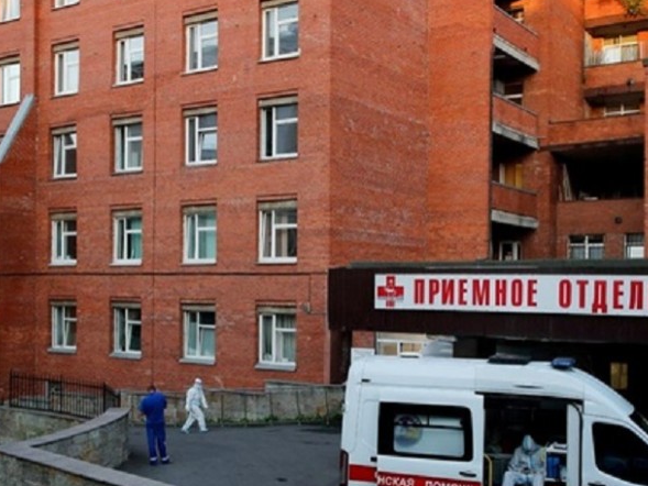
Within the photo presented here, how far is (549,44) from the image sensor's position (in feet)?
114

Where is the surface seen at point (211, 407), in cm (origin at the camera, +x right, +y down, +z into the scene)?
(-304, 447, 2356)

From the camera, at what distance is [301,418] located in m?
22.9

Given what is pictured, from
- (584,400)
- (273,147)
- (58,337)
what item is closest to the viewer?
(584,400)

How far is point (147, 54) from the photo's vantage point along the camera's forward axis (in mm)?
30456

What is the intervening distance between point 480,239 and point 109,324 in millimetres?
13445

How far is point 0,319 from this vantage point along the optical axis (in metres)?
32.1

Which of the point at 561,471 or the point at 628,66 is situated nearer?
the point at 561,471

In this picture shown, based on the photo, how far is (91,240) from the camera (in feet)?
104

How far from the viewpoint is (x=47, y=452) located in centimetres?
1290

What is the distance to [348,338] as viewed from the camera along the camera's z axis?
20144 millimetres

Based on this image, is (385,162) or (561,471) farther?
(385,162)

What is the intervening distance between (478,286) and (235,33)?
1677 cm

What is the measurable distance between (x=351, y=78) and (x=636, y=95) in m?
15.6

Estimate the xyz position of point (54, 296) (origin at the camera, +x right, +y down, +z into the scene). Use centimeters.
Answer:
(-999, 199, 3269)

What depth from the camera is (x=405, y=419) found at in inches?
457

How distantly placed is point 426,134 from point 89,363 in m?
14.6

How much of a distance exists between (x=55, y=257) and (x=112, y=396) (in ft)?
26.0

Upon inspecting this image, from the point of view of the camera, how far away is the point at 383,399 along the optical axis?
11.6 m

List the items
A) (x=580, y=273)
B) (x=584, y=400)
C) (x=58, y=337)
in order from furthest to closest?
(x=58, y=337) > (x=580, y=273) > (x=584, y=400)

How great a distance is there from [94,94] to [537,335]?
2287 cm

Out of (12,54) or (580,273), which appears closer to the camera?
(580,273)

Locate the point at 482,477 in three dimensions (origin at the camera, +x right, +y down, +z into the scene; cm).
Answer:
(208, 309, 1116)
